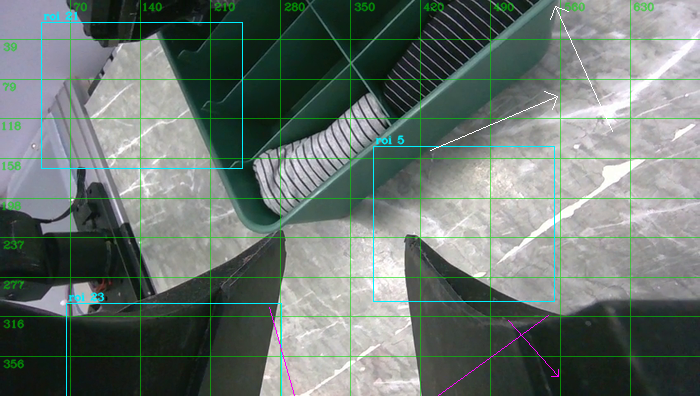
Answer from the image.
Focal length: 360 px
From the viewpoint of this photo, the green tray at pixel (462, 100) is 0.214 m away.
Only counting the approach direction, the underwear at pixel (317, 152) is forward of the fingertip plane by 0.095 m.
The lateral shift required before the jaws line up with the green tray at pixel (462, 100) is 0.069 m right.
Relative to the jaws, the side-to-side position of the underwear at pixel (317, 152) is 0.021 m left.
